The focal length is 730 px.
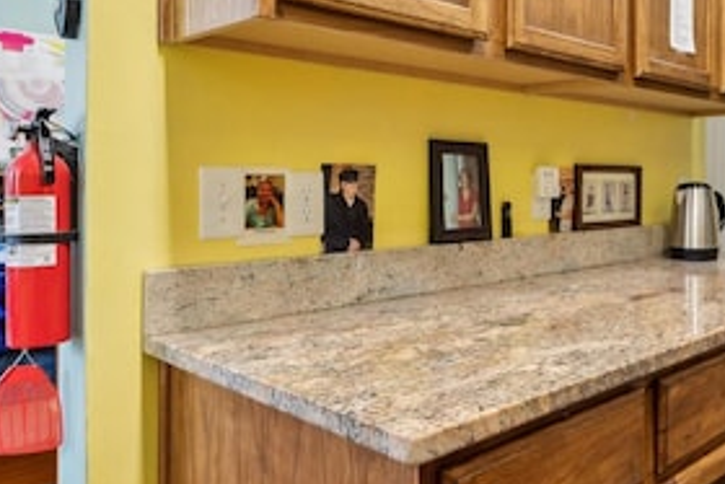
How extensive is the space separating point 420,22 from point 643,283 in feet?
3.04

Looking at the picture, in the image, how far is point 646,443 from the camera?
1097mm

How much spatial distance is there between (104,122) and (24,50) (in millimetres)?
4383

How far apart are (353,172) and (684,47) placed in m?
0.91

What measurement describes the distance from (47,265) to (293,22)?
0.54m

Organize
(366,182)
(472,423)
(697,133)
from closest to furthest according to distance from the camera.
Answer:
1. (472,423)
2. (366,182)
3. (697,133)

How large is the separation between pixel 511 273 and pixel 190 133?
2.79 feet

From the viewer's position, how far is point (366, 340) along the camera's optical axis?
3.88 ft

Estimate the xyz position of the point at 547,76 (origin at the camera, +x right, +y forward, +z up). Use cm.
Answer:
(42, 157, 37)

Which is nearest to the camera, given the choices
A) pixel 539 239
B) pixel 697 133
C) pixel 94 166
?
pixel 94 166

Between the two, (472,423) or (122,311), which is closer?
(472,423)

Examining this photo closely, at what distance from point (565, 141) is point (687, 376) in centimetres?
96

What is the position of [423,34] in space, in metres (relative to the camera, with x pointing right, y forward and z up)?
(0.11, 1.21, 0.35)

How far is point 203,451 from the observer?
1201 mm

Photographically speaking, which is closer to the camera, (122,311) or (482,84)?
(122,311)

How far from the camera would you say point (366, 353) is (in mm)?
1101

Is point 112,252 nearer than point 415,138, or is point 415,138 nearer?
point 112,252

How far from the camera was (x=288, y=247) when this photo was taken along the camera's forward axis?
4.69 ft

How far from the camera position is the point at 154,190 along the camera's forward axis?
1.27 metres

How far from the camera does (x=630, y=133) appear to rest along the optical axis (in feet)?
7.18

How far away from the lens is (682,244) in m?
2.18

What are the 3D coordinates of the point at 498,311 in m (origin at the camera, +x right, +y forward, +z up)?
(0.27, 1.39, -0.13)

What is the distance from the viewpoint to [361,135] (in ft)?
5.01
